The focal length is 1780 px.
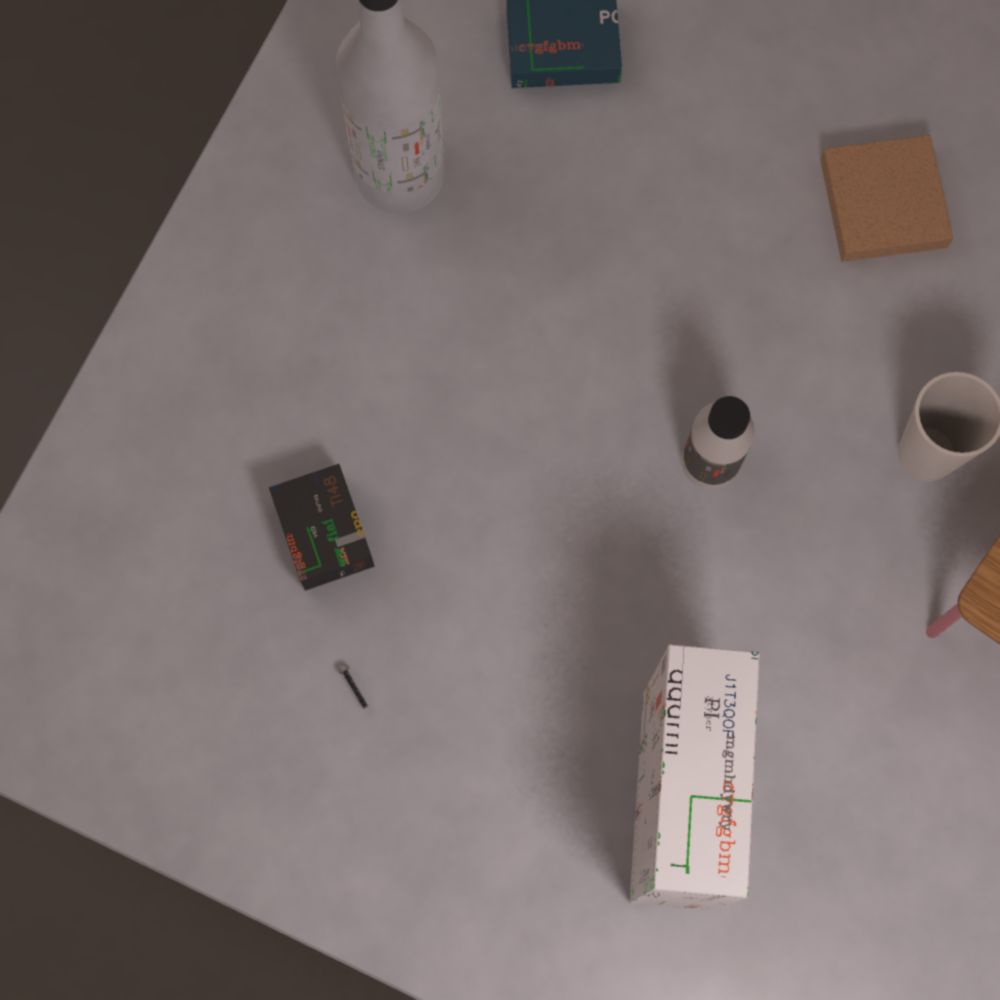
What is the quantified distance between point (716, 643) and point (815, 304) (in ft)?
0.980

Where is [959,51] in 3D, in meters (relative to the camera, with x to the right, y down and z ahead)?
(0.396, -0.387, 1.537)

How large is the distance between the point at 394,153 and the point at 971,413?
19.39 inches

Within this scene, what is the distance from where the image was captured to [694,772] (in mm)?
1164

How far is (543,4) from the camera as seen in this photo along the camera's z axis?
1.517m

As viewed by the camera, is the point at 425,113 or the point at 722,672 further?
the point at 425,113

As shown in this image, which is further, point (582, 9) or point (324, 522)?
point (582, 9)

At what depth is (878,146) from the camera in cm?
149.0

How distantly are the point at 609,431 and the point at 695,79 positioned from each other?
1.068 feet

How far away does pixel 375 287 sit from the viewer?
1.479 m

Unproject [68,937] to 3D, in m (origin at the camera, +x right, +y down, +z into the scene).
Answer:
(-0.478, 0.485, 1.977)

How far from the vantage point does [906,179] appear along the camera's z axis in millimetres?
1483

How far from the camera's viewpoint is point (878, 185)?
148.1cm

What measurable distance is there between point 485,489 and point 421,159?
0.267m

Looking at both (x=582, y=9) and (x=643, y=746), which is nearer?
(x=643, y=746)

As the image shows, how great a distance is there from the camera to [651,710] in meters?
1.291

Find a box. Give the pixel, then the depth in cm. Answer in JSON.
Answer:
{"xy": [563, 42], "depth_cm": 150.8}

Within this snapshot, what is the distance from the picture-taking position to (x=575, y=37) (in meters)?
1.509
